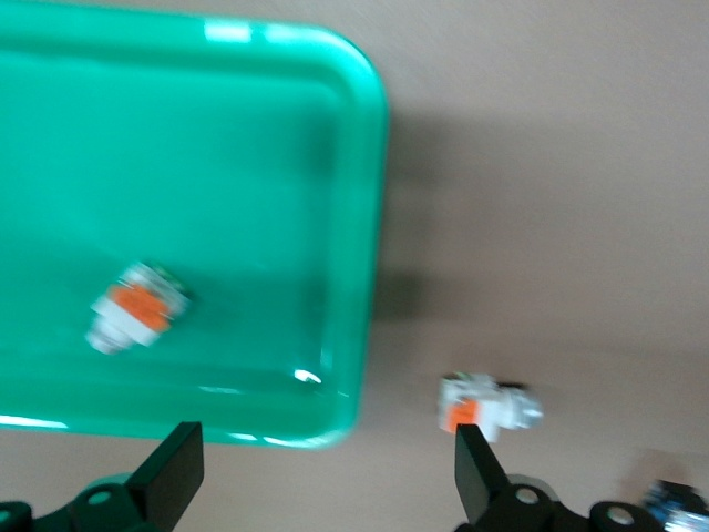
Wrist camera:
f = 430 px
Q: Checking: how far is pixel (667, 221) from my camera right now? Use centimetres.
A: Roughly 25.7 centimetres from the viewpoint.
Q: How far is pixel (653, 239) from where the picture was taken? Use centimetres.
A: About 26.3 centimetres.
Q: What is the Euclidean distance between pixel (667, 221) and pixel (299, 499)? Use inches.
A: About 14.3 inches, straight-line.
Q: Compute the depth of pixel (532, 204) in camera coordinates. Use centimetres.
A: Pixel (532, 204) sits about 25.4 centimetres away.
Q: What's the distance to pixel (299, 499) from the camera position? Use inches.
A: The depth is 15.4 inches.
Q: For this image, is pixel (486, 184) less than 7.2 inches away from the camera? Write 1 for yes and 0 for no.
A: 0
